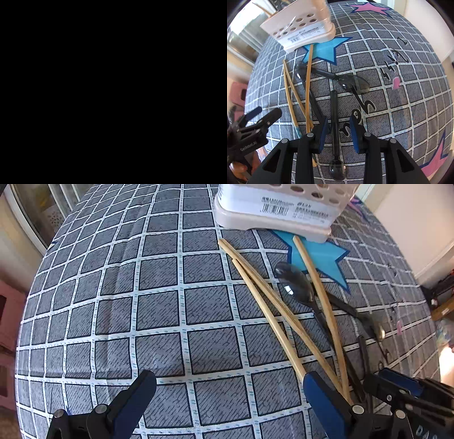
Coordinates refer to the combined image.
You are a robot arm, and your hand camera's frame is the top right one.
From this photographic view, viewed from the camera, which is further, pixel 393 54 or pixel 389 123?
pixel 393 54

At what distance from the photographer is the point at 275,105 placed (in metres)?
0.164

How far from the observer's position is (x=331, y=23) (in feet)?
0.495

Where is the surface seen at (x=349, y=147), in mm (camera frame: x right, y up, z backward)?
(18, -77, -115)

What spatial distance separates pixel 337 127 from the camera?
122 millimetres

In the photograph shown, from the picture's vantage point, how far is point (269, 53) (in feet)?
0.797

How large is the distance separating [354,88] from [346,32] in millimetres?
152

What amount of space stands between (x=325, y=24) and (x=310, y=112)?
180 millimetres

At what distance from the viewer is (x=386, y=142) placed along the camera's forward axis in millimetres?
66

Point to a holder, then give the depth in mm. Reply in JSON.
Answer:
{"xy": [300, 30], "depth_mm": 135}

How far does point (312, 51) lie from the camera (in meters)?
0.173

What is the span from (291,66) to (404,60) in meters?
0.253

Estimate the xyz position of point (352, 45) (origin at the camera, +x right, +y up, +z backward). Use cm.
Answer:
(3.0, 10.9, -15.8)

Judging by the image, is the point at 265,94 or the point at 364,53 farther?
the point at 265,94

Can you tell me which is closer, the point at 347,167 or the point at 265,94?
the point at 347,167

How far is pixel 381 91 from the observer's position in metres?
0.126

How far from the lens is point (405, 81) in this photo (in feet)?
0.389

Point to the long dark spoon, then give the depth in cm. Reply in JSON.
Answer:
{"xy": [334, 121], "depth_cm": 12.4}

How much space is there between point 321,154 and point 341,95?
0.347 ft
